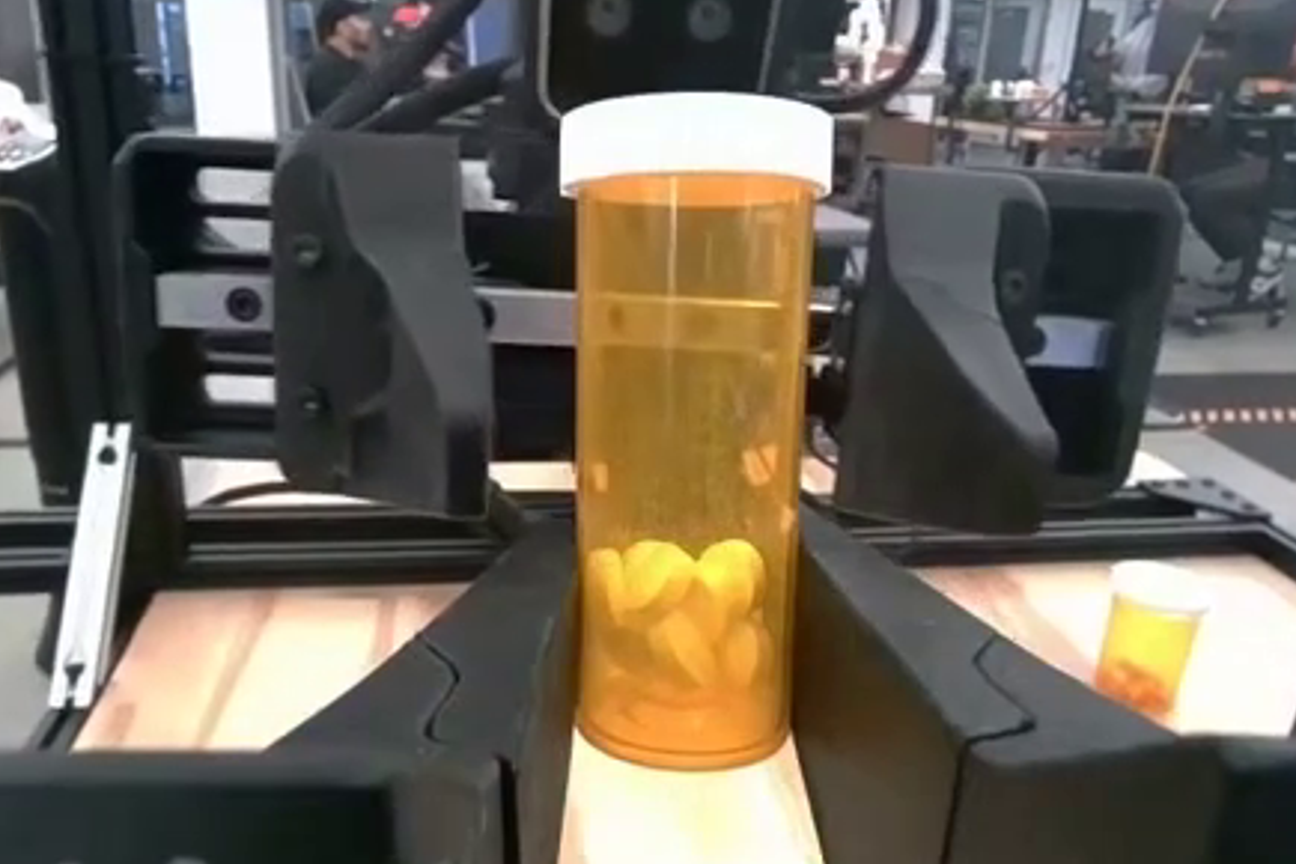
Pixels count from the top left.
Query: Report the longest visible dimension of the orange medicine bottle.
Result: Around 63 mm long.
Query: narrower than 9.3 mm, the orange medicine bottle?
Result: no
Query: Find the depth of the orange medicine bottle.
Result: Depth: 87 mm.
